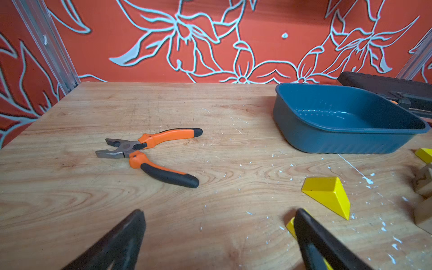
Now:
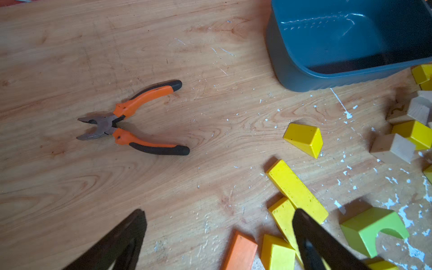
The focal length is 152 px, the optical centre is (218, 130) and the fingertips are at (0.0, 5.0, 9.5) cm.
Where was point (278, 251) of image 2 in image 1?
out of view
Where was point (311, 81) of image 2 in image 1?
[319, 136]
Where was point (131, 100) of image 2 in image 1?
[156, 134]
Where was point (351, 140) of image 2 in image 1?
[384, 207]
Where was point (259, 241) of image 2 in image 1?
out of view
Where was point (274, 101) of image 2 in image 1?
[286, 157]
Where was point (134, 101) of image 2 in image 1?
[159, 134]
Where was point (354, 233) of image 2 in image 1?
out of view
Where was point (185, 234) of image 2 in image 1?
out of view
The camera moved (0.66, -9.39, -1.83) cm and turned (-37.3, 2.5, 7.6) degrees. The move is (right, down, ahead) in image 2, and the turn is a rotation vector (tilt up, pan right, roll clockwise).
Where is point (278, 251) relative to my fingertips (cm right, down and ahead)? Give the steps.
In image 1: out of view, so can't triangulate
Depth by eye: about 17.8 cm
Right of the camera: about 7.0 cm
Down from the camera: about 13.3 cm
Offset = (right, down, depth) - fingertips = (7.0, 13.3, 17.8) - (0.0, 5.0, 9.5) = (7.0, 8.3, 8.3) cm
Would the fingertips close on that exact spot? no
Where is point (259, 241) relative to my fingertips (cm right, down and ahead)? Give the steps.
In image 1: out of view, so can't triangulate
Depth by eye: about 20.5 cm
Right of the camera: about 5.7 cm
Down from the camera: about 14.0 cm
Offset = (right, down, depth) - fingertips = (5.7, 14.0, 20.5) - (0.0, 5.0, 9.5) = (5.7, 9.0, 11.0) cm
Would the fingertips close on that exact spot? no
